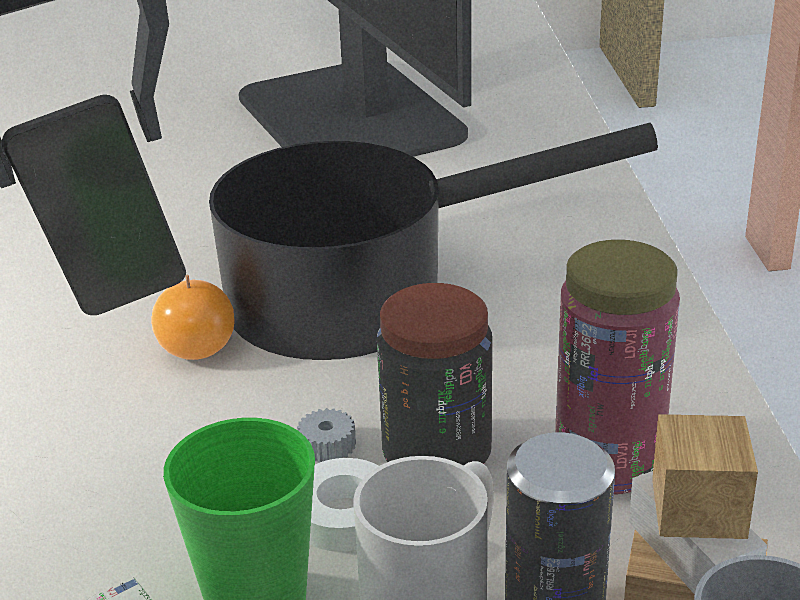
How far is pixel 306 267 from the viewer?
3.007 ft

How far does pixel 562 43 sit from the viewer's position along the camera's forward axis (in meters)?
3.51

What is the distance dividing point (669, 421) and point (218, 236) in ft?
1.28

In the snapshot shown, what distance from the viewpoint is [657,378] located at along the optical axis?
78.0cm

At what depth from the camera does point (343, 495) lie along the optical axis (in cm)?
83.2

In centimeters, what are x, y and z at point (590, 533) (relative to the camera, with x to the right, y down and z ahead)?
(9.3, 11.4, 64.4)

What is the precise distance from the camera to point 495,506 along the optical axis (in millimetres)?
822

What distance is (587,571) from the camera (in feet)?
2.16

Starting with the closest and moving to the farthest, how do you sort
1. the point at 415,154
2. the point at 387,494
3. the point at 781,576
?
the point at 781,576
the point at 387,494
the point at 415,154

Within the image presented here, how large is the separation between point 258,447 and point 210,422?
168mm

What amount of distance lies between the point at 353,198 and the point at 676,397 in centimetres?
31.7

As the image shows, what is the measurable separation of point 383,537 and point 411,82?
78.0 centimetres

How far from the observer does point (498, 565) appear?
2.554 ft

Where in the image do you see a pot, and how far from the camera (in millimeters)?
(351,209), 1077 millimeters

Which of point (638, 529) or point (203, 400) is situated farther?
point (203, 400)

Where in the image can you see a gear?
[329, 433]

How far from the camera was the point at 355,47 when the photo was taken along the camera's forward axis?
49.72 inches

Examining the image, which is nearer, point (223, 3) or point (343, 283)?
point (343, 283)

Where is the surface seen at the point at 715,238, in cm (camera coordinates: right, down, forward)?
(63.8, -12.4, 266.8)
